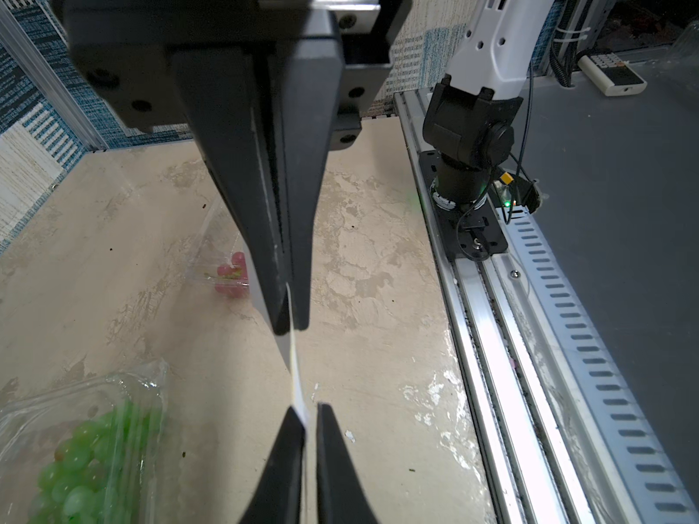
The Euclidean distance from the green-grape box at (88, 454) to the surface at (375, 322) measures 284 millimeters.
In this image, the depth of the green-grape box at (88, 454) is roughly 224 millimeters.
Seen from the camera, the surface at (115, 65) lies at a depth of 71 millimeters.
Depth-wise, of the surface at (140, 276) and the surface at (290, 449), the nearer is the surface at (290, 449).
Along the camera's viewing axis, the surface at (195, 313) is 353 millimeters out.
